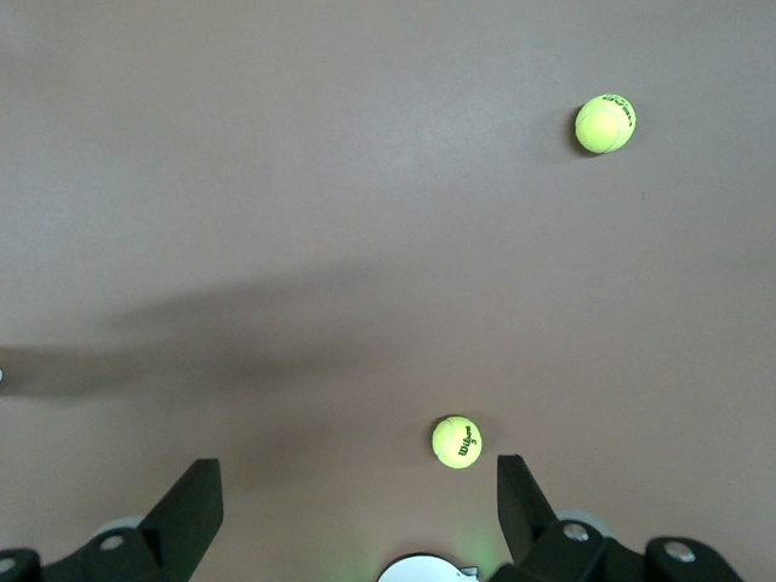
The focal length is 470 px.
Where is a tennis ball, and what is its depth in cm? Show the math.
Position in the image: (604, 124)
Edges: (585, 103), (625, 143)
Span in pixels = √((625 − 585)² + (143 − 103)²) = 57 px
Physical span ≈ 6.6 cm
Distance = focal length × physical span ÷ span in pixels = 470 × 6.6 ÷ 57 = 54.4 cm
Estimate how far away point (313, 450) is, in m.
0.694
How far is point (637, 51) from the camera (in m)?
0.579
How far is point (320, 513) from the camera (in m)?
0.716
